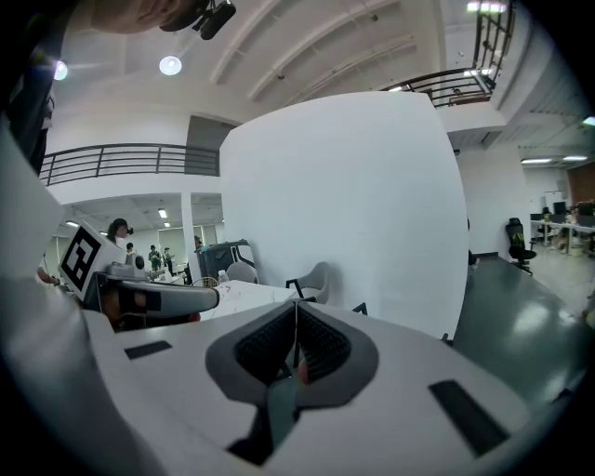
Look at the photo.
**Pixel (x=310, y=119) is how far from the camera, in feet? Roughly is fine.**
4 feet

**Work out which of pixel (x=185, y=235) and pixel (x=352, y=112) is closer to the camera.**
Pixel (x=352, y=112)

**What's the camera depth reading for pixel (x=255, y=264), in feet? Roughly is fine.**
8 feet

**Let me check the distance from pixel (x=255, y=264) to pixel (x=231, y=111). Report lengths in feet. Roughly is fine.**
15 feet

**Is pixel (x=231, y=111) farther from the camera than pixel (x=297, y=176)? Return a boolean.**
True

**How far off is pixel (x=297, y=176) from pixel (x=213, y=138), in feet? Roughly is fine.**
12 feet

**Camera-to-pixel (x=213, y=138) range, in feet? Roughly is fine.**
10 feet

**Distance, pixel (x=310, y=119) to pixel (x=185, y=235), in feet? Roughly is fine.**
11 feet

